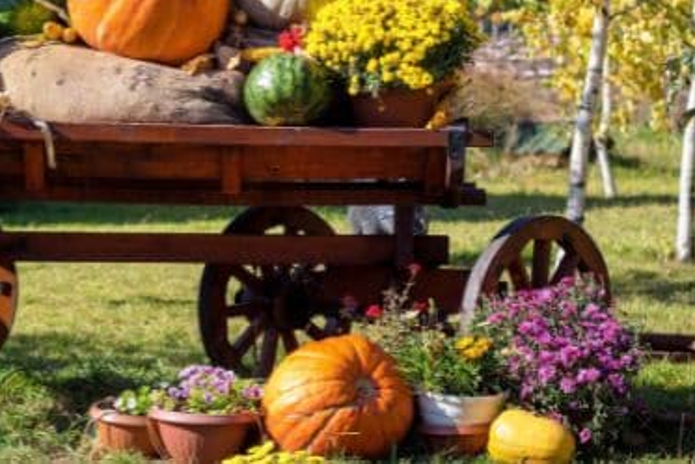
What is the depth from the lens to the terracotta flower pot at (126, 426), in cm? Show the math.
Edge pixels: (91, 406), (157, 454)
True size across the line of sight ≈ 28.1 cm
Apparent size = √((157 - 91)² + (454 - 406)²) = 82 px
Focal length ≈ 1720 px
Depth = focal length × true size / apparent size = 1720 × 28.1 / 82 = 589.4 cm
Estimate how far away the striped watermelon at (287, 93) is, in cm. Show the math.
Edge pixels: (242, 89), (332, 89)
True size across the line of sight ≈ 32.1 cm
Apparent size = 332 - 242 = 90 px
Depth = focal length × true size / apparent size = 1720 × 32.1 / 90 = 613.5 cm
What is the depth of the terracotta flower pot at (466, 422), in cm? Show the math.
Edge pixels: (415, 402), (506, 402)
True size across the line of sight ≈ 30.9 cm
Apparent size = 506 - 415 = 91 px
Depth = focal length × true size / apparent size = 1720 × 30.9 / 91 = 584.0 cm
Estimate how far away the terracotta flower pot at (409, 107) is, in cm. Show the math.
Edge pixels: (350, 101), (454, 86)
True size across the line of sight ≈ 38.8 cm
Apparent size = √((454 - 350)² + (101 - 86)²) = 105 px
Depth = focal length × true size / apparent size = 1720 × 38.8 / 105 = 635.6 cm
